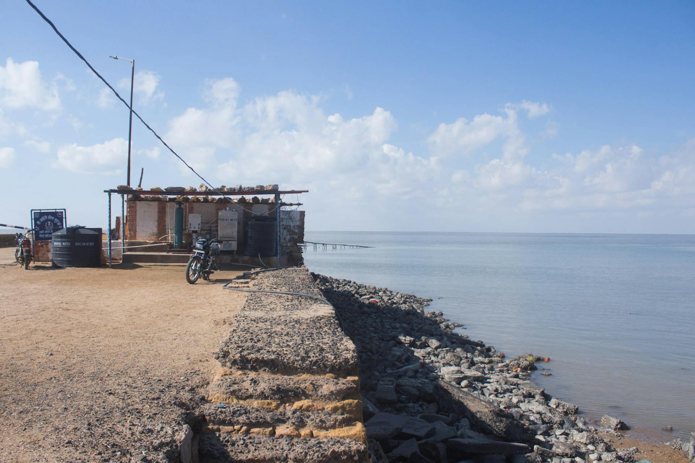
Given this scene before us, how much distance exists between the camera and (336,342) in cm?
472

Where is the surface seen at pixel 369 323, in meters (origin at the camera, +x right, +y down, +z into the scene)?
(0.60, 2.48, 12.89)

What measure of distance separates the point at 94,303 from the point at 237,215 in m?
7.48

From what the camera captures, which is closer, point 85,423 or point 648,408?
point 85,423

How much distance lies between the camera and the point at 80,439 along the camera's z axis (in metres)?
2.82

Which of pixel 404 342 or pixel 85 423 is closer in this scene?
pixel 85 423

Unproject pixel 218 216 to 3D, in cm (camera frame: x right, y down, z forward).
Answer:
(-409, -47, 1524)

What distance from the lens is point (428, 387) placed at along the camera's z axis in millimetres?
6895

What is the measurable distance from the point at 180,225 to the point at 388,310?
23.6ft

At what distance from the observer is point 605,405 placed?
8258 millimetres

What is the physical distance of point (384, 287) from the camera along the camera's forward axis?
84.2 ft

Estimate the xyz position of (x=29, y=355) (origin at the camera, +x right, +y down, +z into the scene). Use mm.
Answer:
(-3148, 1222, 4742)

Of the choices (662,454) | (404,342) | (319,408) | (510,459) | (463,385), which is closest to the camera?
(319,408)

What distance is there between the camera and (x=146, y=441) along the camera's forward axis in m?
2.86

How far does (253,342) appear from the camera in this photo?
177 inches

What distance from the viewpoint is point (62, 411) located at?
10.8 feet

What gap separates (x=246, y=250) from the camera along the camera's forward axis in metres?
15.0

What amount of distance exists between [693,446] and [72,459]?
7.39 m

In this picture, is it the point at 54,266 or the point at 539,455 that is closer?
the point at 539,455

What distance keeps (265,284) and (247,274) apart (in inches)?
121

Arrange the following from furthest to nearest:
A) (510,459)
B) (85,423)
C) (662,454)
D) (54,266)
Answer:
1. (54,266)
2. (662,454)
3. (510,459)
4. (85,423)

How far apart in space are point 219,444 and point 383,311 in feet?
39.8

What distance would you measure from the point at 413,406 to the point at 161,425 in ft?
13.4
